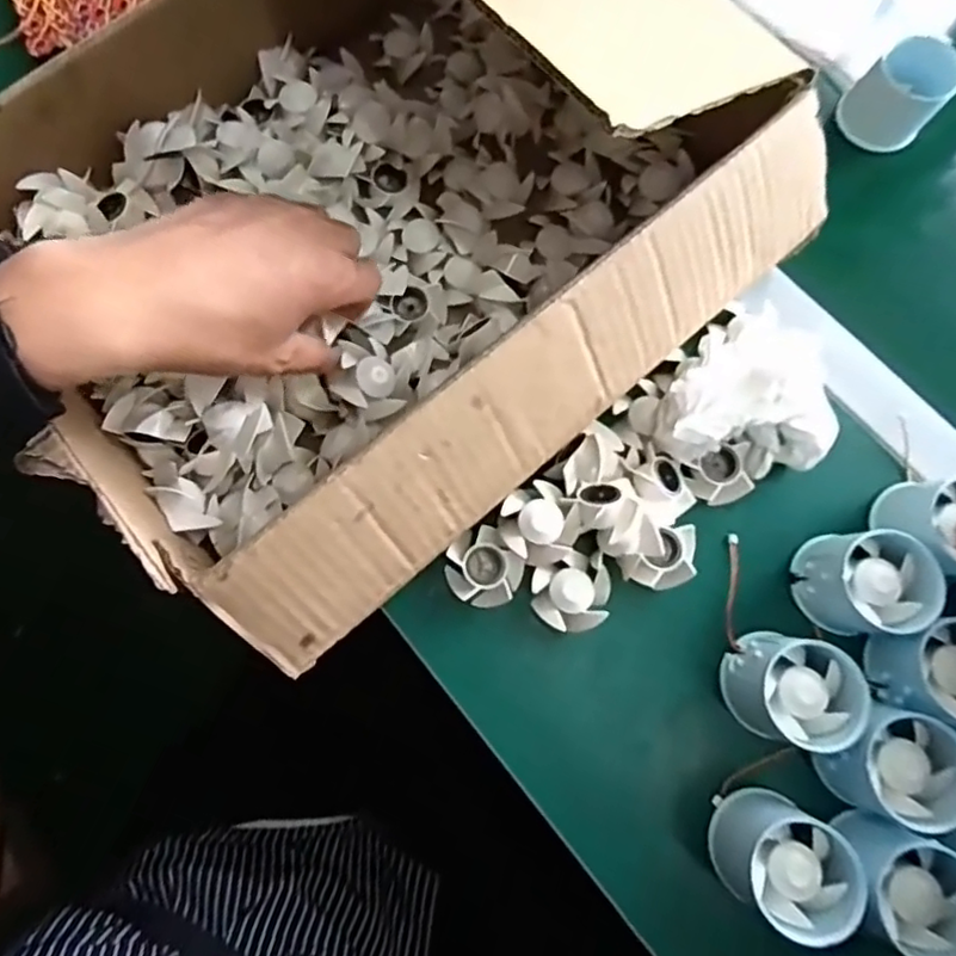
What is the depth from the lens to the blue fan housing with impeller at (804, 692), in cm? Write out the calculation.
Opposite edges: (719, 692), (870, 692)
Real size across the view ≈ 7.9 cm
Apparent size = 870 − 719 = 151 px
Focal length ≈ 700 px
Depth = focal length × real size ÷ apparent size = 700 × 7.9 ÷ 151 = 36.6 cm
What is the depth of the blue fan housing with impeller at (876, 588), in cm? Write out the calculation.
Opposite edges: (790, 585), (946, 584)
Real size across the view ≈ 8.4 cm
Apparent size = √((946 − 790)² + (585 − 584)²) = 156 px
Depth = focal length × real size ÷ apparent size = 700 × 8.4 ÷ 156 = 37.7 cm
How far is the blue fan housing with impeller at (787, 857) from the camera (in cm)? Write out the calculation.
Opposite edges: (715, 802), (861, 923)
Real size across the view ≈ 9.4 cm
Apparent size = √((861 − 715)² + (923 − 802)²) = 190 px
Depth = focal length × real size ÷ apparent size = 700 × 9.4 ÷ 190 = 34.6 cm
